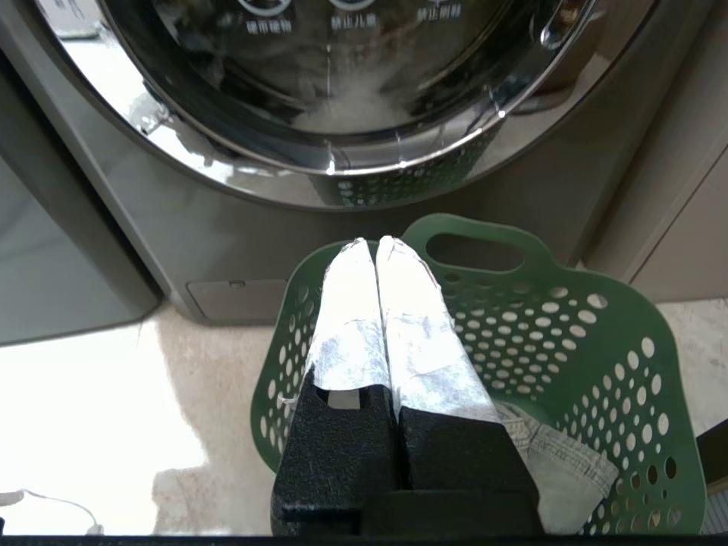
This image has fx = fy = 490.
Of pixel (10, 31) and pixel (691, 128), the more remote from the camera is pixel (691, 128).
In the real scene, pixel (710, 207) and pixel (265, 127) are separated by fifty-five centimetres, point to point.
Measured from the camera, pixel (710, 207) is sixty-three centimetres away.
Along the camera's viewing axis, pixel (114, 516) is sixty-seven centimetres out.
